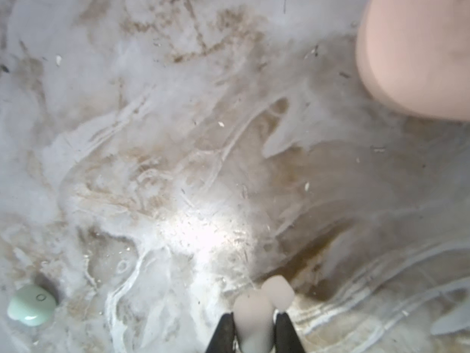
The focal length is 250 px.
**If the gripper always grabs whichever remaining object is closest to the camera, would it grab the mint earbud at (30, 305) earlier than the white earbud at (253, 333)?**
No.

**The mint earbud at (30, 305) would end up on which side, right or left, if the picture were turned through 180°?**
Right.

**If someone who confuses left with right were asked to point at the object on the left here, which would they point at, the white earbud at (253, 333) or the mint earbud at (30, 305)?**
The white earbud.

